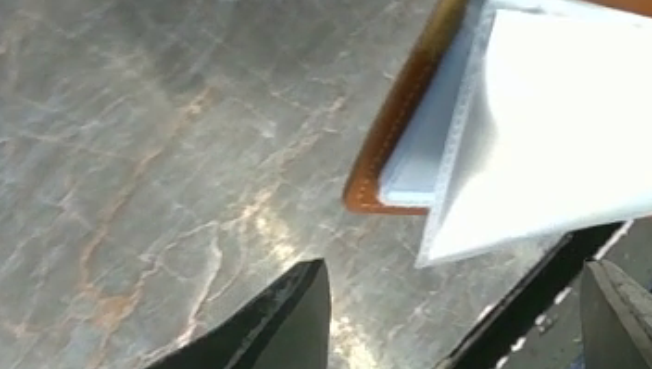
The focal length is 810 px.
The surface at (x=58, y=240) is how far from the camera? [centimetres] 21.6 cm
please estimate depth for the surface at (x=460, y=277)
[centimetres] 32.7 cm
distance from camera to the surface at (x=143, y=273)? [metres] 0.235 m
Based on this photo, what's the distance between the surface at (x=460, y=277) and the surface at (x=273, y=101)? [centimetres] 12.9 cm
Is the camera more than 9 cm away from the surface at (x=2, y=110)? yes
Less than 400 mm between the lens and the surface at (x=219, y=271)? yes
